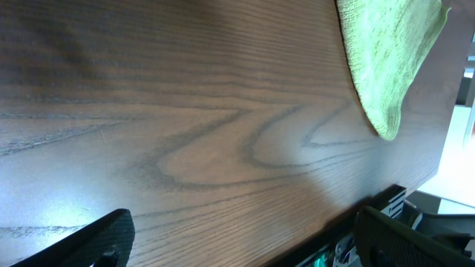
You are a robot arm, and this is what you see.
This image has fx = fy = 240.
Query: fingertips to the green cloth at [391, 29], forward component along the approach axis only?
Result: 329 millimeters
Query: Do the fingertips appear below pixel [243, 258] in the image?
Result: No
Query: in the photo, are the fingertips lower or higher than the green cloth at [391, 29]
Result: Lower
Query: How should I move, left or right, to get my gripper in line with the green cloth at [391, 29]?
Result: Right
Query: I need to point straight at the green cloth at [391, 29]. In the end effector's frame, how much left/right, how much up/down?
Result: Right 233 millimeters / up 56 millimeters
